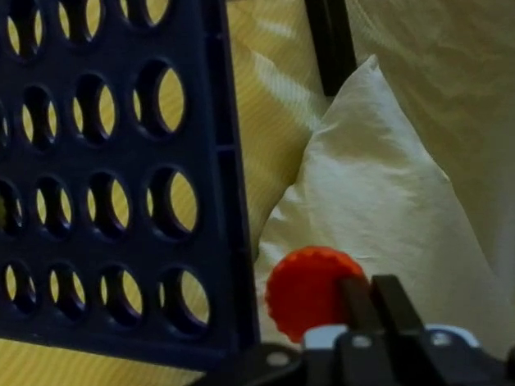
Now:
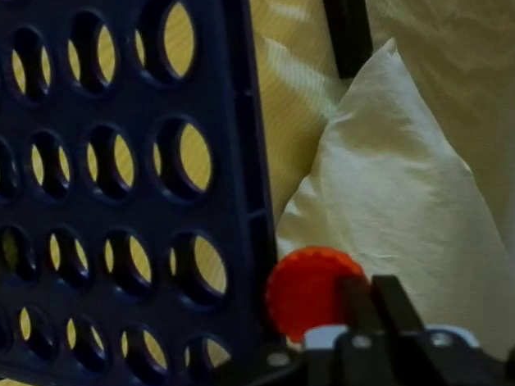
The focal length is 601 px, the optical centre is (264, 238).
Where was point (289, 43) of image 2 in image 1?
[276, 58]
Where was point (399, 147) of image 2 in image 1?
[380, 154]
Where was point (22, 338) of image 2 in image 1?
[8, 296]
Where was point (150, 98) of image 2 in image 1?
[131, 45]
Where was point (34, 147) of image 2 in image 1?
[24, 105]
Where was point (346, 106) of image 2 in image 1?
[329, 118]
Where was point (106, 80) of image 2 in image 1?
[90, 35]
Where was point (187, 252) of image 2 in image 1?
[163, 194]
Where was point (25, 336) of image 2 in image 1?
[11, 294]
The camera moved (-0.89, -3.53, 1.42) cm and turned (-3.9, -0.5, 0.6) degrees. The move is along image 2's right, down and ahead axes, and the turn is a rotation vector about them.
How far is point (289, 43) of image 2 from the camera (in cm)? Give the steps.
Same point in image 1: (276, 58)
Lens distortion: small
With the camera's turn undone = (276, 58) rotated by (3.9, 0.5, -0.6) degrees = (279, 12)
Parallax in y = 12 - 43 = -31 px
Pixels from centre = 12 - 238 = -226 px
Depth = (focal length × move down - pixels from centre × move ahead) / parallax = (601 × (-3.53) - (-226) × 1.42) / (-31) = (-2121.53 - (-320.92)) / (-31) = -1800.61 / (-31) = 58.1 cm
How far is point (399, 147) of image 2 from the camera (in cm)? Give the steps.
Same point in image 1: (380, 154)
Lens distortion: small
With the camera's turn undone = (380, 154) rotated by (3.9, 0.5, -0.6) degrees = (386, 110)
Parallax in y = 110 - 147 = -37 px
Pixels from centre = 110 - 238 = -128 px
Depth = (focal length × move down - pixels from centre × move ahead) / parallax = (601 × (-3.53) - (-128) × 1.42) / (-37) = (-2121.53 - (-181.76)) / (-37) = -1939.77 / (-37) = 52.4 cm
